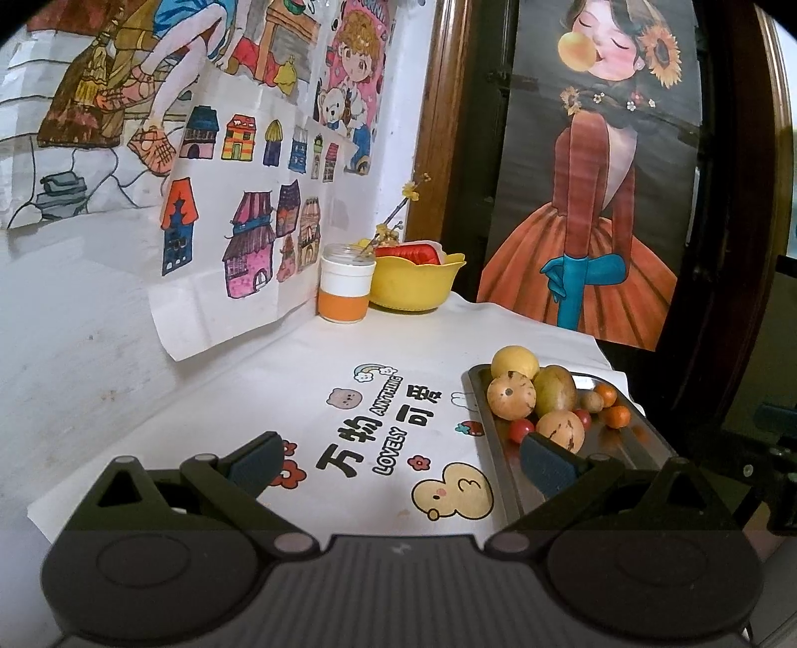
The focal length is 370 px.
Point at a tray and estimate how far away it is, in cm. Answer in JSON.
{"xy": [637, 444], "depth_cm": 31.9}
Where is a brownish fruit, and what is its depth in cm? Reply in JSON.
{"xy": [510, 395], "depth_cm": 33.9}
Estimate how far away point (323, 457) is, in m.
0.27
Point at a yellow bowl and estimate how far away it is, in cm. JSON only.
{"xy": [402, 284], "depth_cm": 57.7}
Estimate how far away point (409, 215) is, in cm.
73.2
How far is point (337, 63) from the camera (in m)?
0.40
